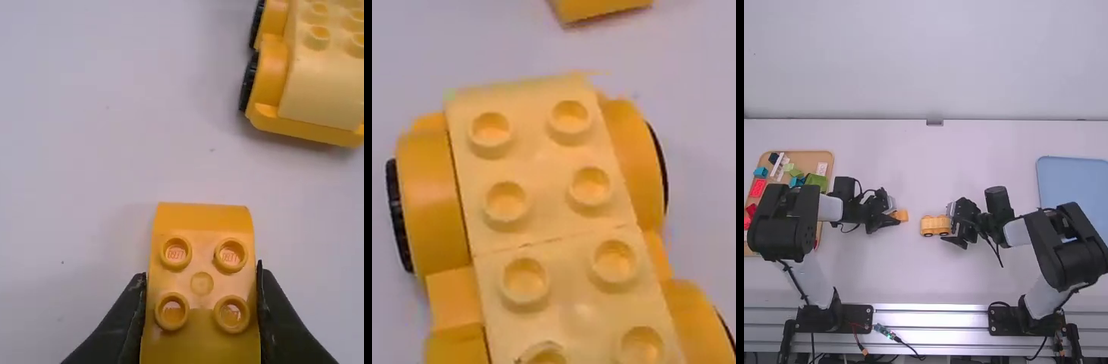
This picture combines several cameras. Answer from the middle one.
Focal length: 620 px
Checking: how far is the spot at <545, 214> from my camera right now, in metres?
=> About 0.116 metres from the camera.
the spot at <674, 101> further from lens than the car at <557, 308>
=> Yes.
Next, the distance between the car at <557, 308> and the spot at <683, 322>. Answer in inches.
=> Looks like 0.9 inches.
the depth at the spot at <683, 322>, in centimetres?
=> I'd estimate 11.1 centimetres.
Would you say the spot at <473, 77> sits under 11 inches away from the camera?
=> Yes.
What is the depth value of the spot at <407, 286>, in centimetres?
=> Maybe 14.8 centimetres.
